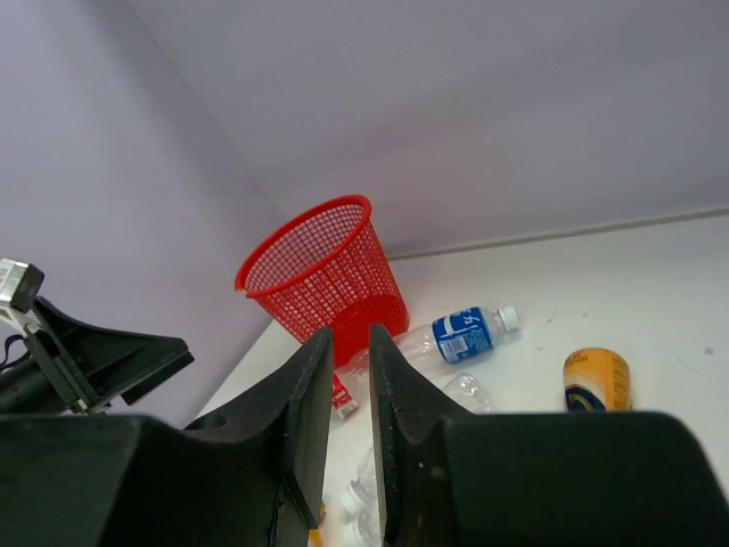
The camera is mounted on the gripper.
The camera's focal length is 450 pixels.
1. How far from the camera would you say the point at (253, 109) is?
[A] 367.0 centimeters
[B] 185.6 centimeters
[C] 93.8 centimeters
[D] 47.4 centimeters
[C]
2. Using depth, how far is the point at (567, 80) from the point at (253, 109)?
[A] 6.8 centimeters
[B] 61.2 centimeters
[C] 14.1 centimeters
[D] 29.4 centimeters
[B]
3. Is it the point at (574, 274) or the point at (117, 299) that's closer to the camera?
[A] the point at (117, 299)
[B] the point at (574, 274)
[B]
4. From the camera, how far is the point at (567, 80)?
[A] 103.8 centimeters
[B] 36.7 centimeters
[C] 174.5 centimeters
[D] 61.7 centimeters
[D]
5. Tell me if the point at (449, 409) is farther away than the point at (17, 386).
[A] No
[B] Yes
[A]
